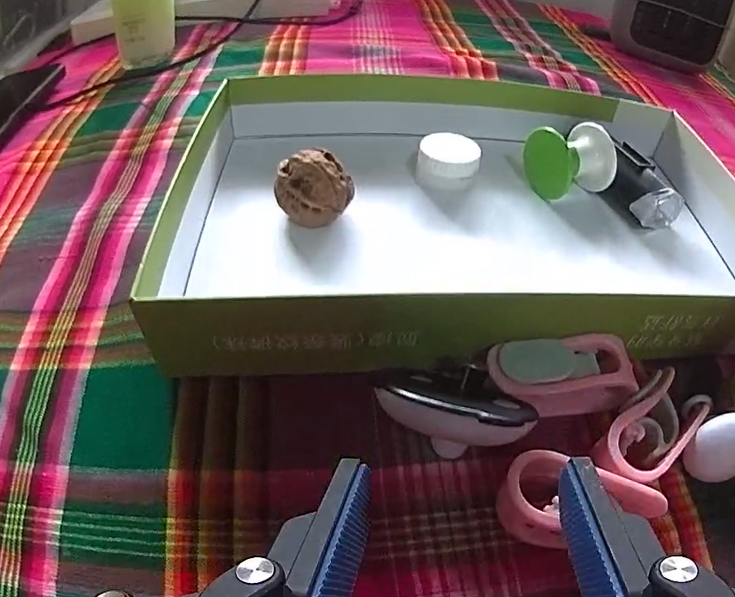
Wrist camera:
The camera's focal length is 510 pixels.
- Camera-wise, the walnut at (314,185) or the shallow green-walled box at (464,329), which is closer?
- Going with the shallow green-walled box.
- Is the white cap at (449,161) at a shallower depth than the white egg at (719,445)? Return a boolean.
- False
- Estimate the distance between the camera and the black lamp at (639,185). I need it in mm. Roughly is fine.
- I'd say 205 mm.
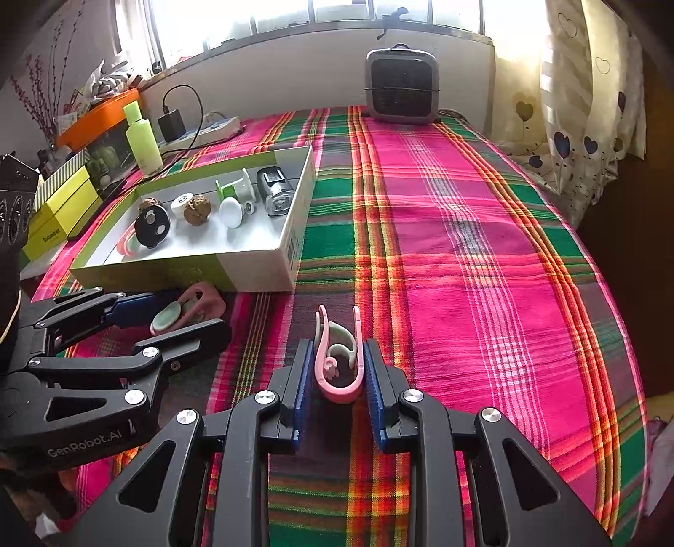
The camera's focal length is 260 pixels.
- Camera-wise, the spot at (276,450) or the plaid tablecloth at (464,253), which is closer?
- Going with the spot at (276,450).
- Is the spot at (252,332) at a shallower depth than the spot at (156,176)? Return a boolean.
- True
- Estimate the distance between the camera and the spot at (249,243). I need it in mm. Roughly is fine.
- I'd say 189 mm.
